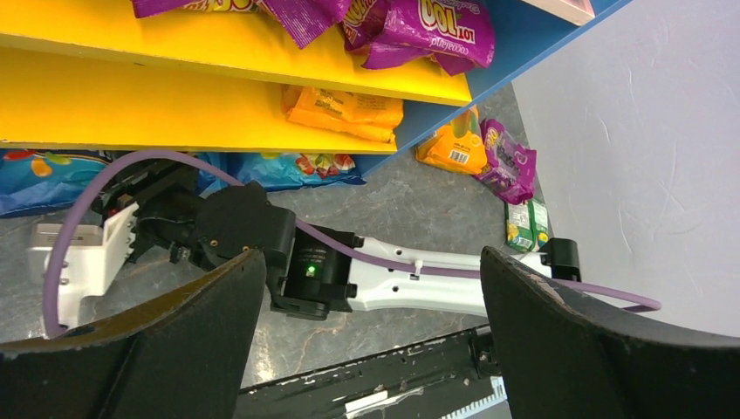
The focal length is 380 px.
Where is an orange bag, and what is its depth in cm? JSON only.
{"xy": [363, 115], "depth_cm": 41.6}
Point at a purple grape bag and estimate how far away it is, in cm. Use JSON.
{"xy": [442, 26], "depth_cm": 29.1}
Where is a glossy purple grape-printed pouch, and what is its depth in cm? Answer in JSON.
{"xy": [507, 175], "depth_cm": 76.3}
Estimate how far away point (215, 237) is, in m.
0.265
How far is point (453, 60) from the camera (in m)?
0.339
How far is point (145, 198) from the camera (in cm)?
31.2
